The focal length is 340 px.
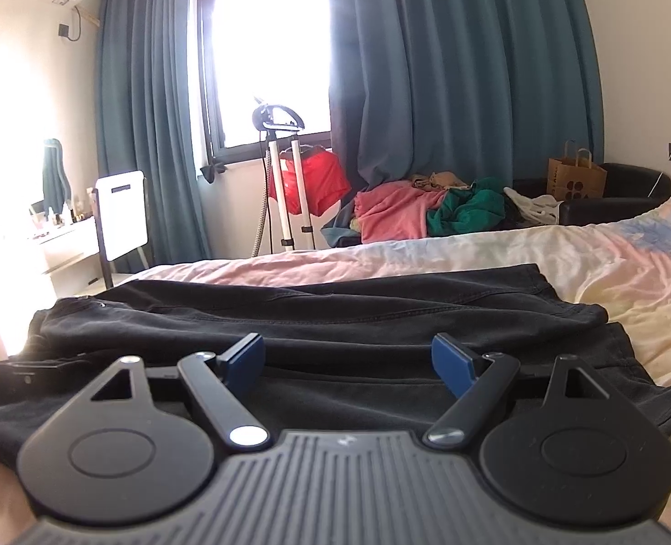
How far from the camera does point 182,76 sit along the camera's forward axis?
154.8 cm

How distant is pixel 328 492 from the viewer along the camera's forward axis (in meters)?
0.045

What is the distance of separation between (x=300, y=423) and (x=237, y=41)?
2059mm

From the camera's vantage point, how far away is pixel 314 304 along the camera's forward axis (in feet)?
1.472

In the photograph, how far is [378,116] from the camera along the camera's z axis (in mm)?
1545

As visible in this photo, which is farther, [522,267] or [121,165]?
[121,165]

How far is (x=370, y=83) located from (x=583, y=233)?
1245 millimetres

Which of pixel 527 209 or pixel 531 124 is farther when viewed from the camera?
pixel 531 124

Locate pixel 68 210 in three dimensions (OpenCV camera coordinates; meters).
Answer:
(-1.447, -0.313, 1.388)

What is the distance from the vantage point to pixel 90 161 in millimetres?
1675

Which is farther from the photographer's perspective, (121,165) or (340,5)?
(121,165)

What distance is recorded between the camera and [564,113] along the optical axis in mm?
1408

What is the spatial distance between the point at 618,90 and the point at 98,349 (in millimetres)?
2290

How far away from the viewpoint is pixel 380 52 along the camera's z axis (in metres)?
1.430

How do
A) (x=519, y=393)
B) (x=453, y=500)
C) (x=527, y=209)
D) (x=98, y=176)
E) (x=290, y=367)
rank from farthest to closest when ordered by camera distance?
(x=98, y=176) > (x=527, y=209) > (x=290, y=367) > (x=519, y=393) > (x=453, y=500)

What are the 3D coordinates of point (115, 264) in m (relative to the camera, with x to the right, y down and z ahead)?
(-1.421, -0.036, 1.860)

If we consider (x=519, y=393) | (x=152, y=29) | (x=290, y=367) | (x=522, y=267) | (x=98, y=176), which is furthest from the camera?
(x=98, y=176)

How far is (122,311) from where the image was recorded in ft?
1.485

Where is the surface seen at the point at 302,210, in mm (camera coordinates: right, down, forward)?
(-144, -268, 1449)

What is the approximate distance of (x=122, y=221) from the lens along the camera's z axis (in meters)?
1.276

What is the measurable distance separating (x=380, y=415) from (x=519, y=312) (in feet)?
0.745

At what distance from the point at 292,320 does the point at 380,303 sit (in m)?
0.118

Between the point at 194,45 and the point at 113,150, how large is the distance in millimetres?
811
